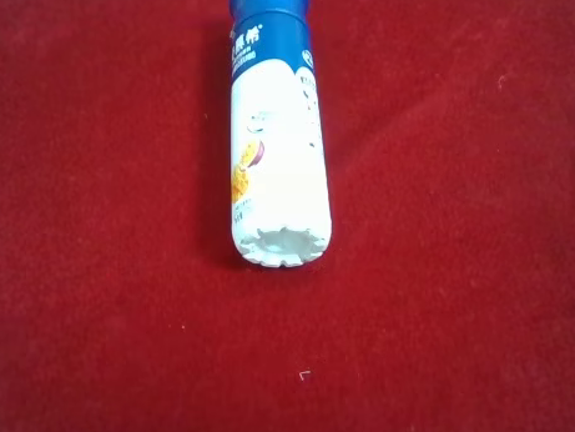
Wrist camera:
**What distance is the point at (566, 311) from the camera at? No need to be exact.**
About 15 inches.

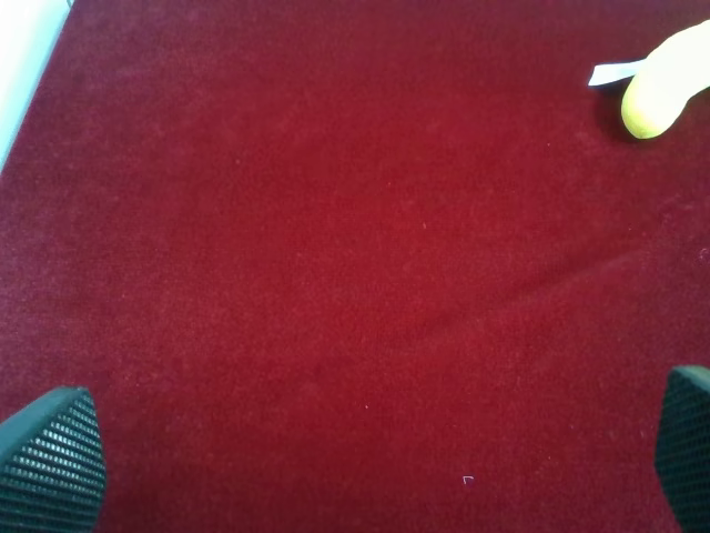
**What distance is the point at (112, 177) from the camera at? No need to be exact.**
About 19 inches.

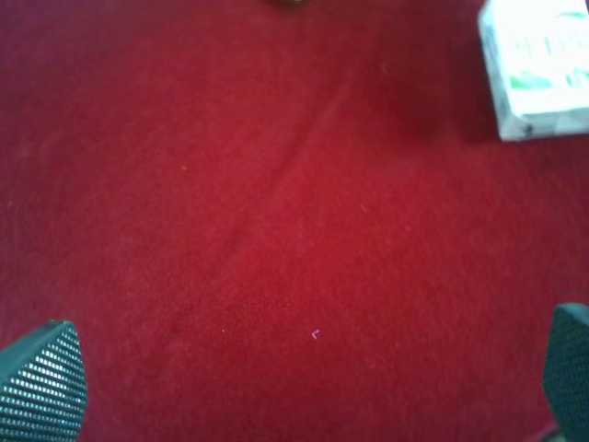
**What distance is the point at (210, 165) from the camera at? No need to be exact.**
About 17 inches.

